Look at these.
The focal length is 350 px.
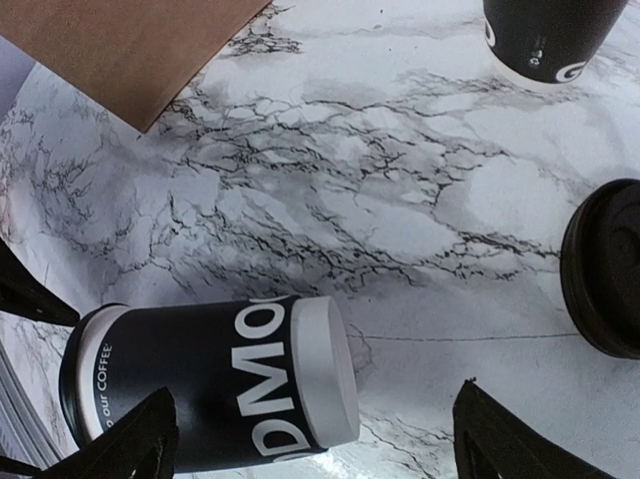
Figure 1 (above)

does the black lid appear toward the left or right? right
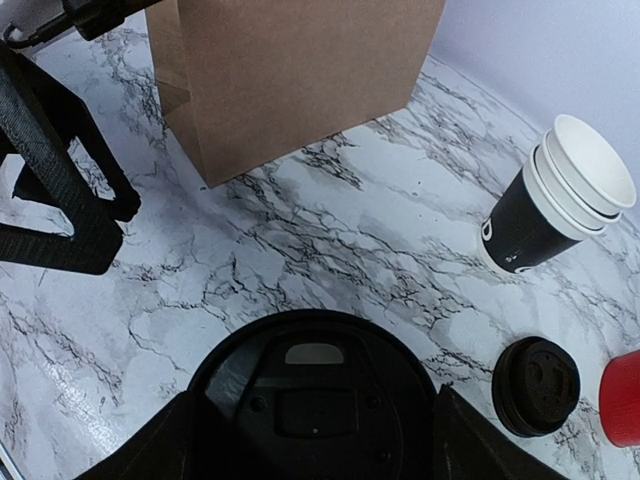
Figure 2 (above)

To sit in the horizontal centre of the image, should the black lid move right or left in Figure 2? left
